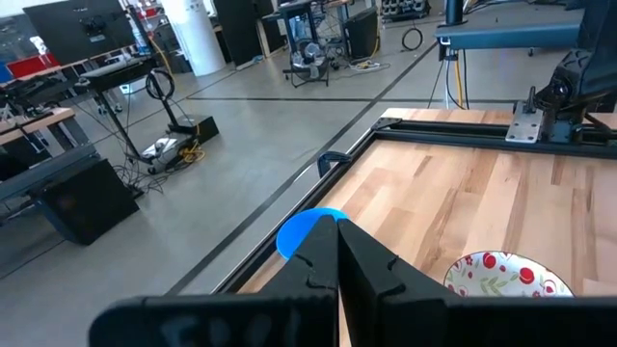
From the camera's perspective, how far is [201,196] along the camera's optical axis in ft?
8.335

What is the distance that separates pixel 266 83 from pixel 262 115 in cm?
140.5

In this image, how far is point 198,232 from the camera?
6.997 feet

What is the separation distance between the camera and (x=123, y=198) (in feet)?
8.214

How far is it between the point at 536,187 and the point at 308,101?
3.441 m

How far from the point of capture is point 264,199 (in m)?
2.271

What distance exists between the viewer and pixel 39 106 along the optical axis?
8.316 feet

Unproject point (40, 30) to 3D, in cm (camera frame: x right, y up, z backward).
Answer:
(-205.5, 111.1, -235.0)

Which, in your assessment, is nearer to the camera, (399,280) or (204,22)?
(399,280)

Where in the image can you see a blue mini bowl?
(301,231)

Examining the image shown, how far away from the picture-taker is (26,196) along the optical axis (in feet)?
7.437

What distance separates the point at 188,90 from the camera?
218.32 inches

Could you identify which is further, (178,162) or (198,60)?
(198,60)

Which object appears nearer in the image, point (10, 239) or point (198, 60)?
point (10, 239)

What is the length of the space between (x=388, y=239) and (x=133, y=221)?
2.509 metres

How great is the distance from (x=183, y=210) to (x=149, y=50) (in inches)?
68.66

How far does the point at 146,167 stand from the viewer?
10.491 ft

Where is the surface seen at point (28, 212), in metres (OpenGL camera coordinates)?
(-2.420, -0.308, -2.641)
